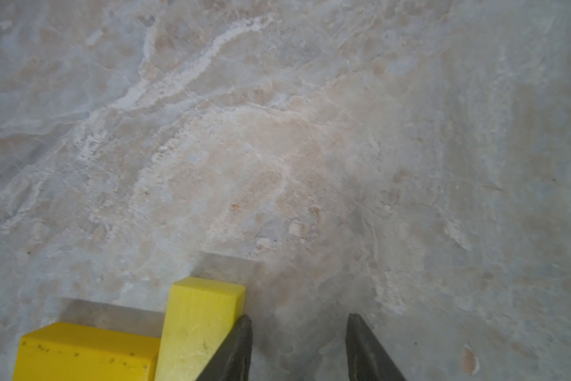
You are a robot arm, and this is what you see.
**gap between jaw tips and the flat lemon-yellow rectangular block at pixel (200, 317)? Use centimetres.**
4.2

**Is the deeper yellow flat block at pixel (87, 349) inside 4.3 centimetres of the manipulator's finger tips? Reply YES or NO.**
NO

